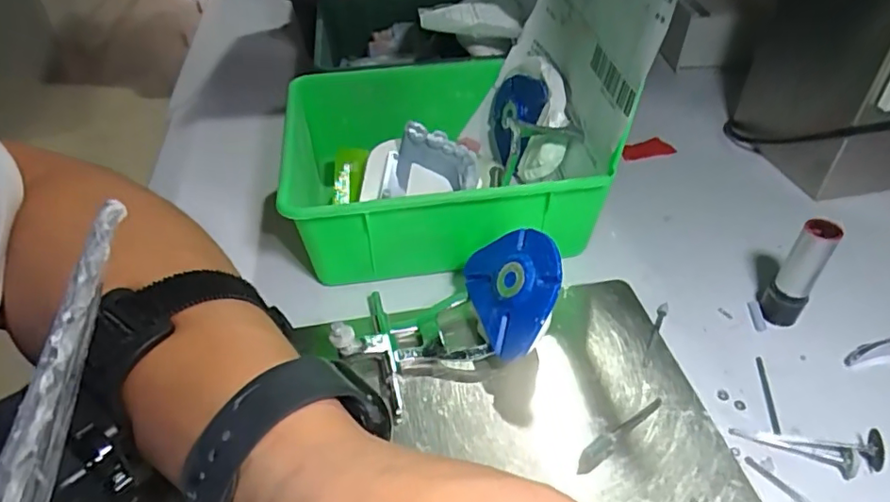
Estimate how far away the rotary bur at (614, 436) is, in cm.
24.6
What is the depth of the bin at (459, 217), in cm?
35.5
